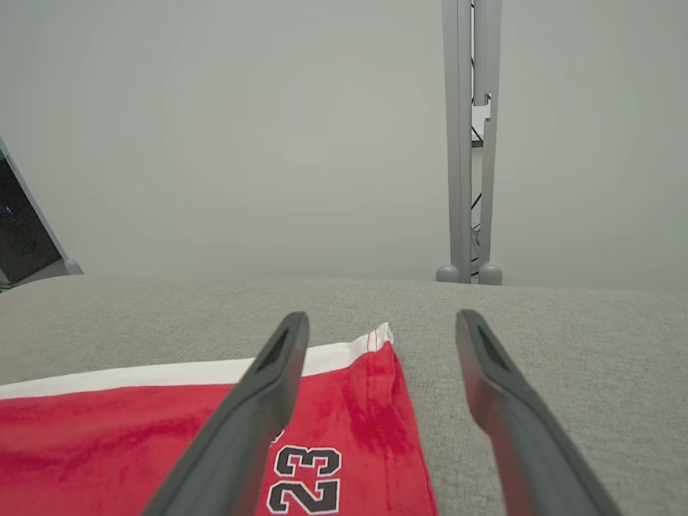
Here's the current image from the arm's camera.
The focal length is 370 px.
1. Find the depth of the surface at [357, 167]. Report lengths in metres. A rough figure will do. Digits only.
0.61
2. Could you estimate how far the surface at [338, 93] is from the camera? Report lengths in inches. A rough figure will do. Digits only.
23
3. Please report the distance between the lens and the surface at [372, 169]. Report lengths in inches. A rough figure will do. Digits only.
24
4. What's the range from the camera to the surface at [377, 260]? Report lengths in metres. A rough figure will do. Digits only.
0.68
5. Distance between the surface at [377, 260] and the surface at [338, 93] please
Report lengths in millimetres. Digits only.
281
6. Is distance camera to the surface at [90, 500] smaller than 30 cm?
Yes.
